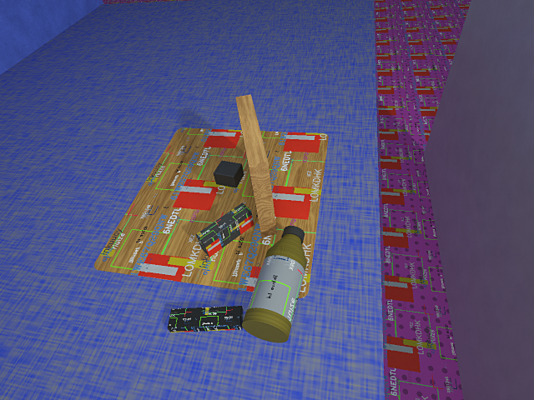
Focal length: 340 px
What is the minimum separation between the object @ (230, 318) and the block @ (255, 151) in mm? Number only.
115
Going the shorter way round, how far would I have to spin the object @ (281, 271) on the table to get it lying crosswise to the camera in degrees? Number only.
74
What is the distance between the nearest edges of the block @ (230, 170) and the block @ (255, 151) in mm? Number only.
10
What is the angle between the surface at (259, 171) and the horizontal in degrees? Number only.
90
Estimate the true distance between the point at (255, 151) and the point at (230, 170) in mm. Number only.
163
